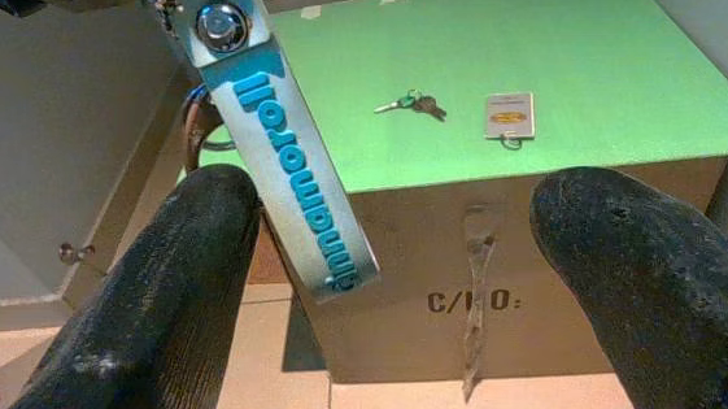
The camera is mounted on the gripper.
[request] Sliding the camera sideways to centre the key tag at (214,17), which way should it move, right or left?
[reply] left
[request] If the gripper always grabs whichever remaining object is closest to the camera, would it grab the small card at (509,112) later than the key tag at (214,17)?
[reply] yes
